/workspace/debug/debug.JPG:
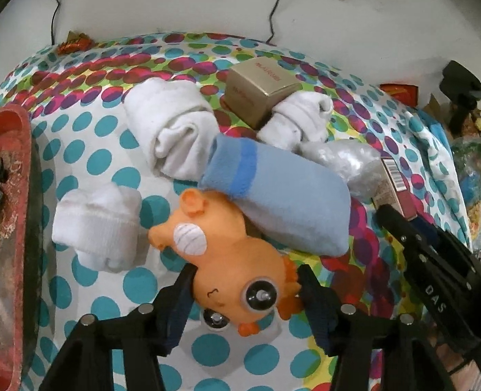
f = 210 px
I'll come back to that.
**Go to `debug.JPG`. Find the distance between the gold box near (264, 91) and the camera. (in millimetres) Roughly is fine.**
143

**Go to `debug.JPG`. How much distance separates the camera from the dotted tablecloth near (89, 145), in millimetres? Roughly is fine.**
146

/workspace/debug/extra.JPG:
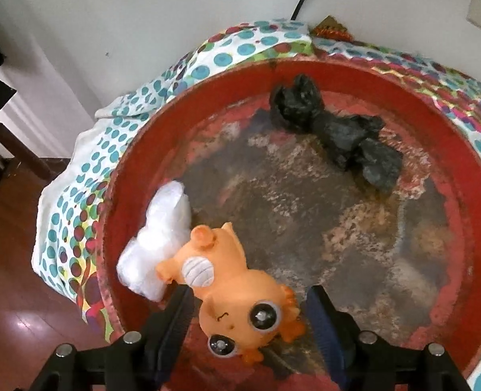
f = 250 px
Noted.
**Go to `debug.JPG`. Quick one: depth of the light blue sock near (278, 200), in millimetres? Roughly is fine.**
95

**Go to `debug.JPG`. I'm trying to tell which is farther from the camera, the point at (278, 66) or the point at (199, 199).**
point at (278, 66)

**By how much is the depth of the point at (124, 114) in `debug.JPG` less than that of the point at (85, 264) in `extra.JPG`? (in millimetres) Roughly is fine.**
161

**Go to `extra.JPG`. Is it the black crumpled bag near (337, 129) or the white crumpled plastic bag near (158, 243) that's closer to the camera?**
white crumpled plastic bag

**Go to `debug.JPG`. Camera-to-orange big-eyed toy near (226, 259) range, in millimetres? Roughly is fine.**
95

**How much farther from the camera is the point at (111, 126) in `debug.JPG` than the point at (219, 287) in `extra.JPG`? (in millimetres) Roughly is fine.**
36

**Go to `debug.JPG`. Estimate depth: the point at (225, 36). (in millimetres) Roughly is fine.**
235

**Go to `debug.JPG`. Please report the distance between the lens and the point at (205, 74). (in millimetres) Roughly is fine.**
198

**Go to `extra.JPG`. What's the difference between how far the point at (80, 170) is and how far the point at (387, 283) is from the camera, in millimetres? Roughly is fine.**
325

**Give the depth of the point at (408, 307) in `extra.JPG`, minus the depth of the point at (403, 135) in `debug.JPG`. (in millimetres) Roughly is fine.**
-106

